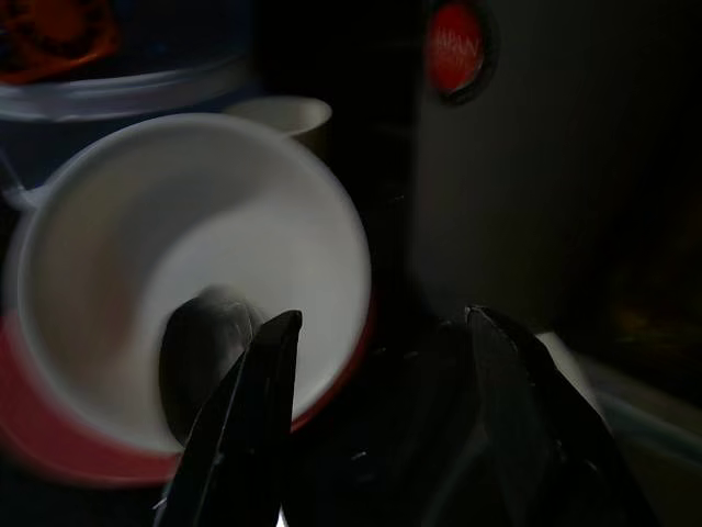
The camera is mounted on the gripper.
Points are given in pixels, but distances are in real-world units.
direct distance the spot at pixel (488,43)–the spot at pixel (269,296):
6.6 in
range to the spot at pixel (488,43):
7.5 in
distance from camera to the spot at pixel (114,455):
8.2 in
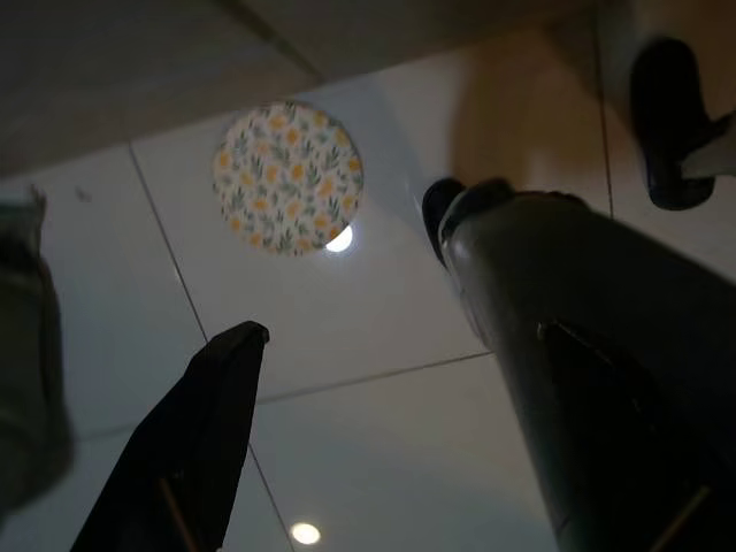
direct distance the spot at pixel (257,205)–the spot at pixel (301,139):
4.1 in
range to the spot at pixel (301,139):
23.4 in
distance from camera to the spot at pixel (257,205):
24.4 in
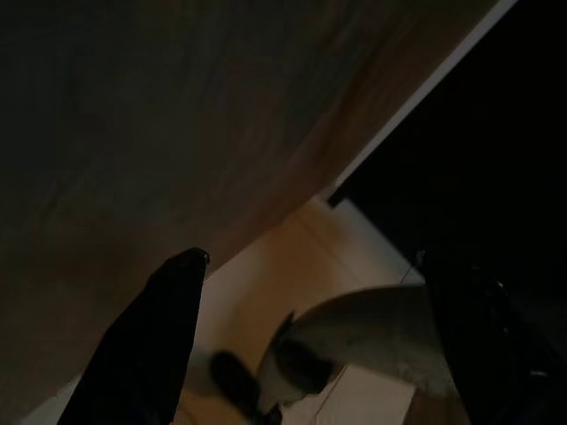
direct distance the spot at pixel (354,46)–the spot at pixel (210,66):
6.2 in
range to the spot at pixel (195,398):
28.2 in
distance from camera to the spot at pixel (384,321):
13.7 in
